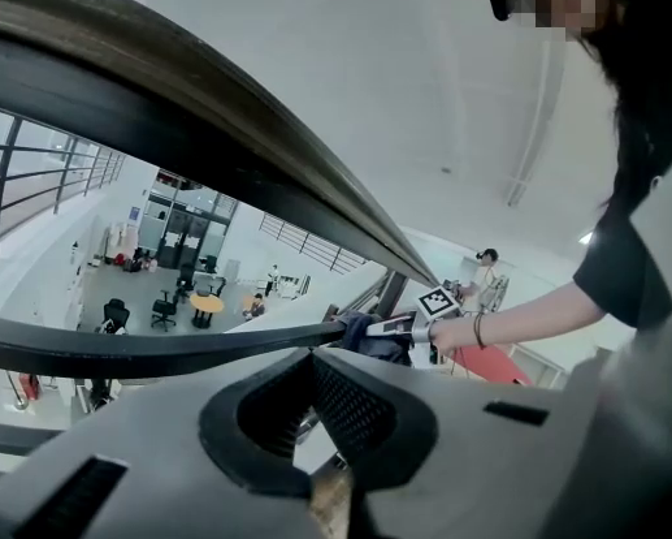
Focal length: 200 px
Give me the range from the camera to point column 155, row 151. It's about 8.8 centimetres away.
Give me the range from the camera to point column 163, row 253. It's about 665.3 centimetres away.
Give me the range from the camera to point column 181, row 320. It's about 501.3 centimetres away.
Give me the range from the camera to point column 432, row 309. It's about 40.0 centimetres away.
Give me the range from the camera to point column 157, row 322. It's about 428.8 centimetres away.
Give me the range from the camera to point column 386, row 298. It's about 71.6 centimetres away.
